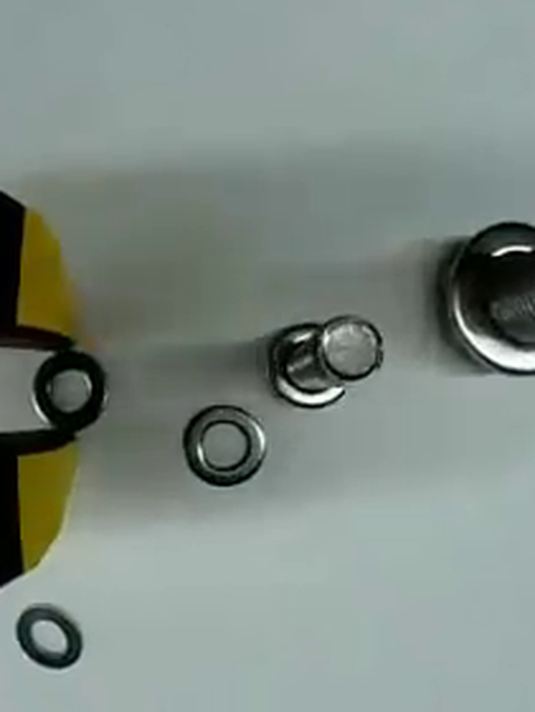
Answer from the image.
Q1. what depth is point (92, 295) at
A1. Roughly 13 centimetres.

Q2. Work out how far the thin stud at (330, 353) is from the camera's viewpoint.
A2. 7 centimetres from the camera.

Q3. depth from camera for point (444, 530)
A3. Estimated at 13 centimetres.

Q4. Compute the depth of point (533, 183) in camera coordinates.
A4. Somewhere near 13 centimetres.

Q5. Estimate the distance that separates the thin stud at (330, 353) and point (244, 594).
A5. roughly 8 centimetres

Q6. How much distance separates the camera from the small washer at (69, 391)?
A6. That's 13 centimetres.

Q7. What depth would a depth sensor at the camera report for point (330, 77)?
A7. 13 centimetres or so.

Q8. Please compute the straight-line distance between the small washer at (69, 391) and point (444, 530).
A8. Roughly 10 centimetres.

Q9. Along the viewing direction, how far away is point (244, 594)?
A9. About 12 centimetres.

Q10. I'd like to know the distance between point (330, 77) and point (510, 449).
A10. Estimated: 11 centimetres.

